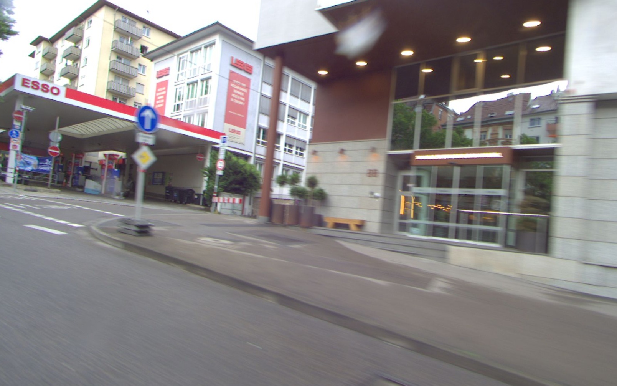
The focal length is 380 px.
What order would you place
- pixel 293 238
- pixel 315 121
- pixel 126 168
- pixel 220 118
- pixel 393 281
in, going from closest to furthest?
pixel 393 281 < pixel 293 238 < pixel 315 121 < pixel 220 118 < pixel 126 168

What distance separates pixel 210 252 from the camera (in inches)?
303

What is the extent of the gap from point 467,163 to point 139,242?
10.0 meters

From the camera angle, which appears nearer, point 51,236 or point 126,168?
point 51,236

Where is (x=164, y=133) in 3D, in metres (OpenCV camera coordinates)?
(-11.88, -4.73, 31.30)

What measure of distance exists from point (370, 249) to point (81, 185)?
3141cm

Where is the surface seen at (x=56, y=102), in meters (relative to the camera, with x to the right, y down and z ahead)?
(-15.66, -5.40, 23.77)

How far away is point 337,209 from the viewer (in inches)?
634

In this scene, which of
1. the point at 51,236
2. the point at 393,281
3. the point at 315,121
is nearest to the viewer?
the point at 393,281

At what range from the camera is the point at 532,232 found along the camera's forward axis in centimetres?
952

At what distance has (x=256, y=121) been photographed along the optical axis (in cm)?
3956

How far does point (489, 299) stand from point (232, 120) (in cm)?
3360

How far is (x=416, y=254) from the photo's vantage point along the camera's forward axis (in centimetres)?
1056

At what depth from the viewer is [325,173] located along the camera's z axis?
1674cm

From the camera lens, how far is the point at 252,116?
3918 cm

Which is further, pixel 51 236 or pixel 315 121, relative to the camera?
pixel 315 121

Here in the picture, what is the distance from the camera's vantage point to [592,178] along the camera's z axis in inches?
353

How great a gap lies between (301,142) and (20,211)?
3458 cm

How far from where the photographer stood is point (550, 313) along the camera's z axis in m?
6.14

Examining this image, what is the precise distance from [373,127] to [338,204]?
134 inches

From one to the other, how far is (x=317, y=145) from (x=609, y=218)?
11116 millimetres

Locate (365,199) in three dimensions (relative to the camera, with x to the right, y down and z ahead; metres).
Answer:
(2.28, 0.24, 15.25)

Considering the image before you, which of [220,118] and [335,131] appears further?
[220,118]
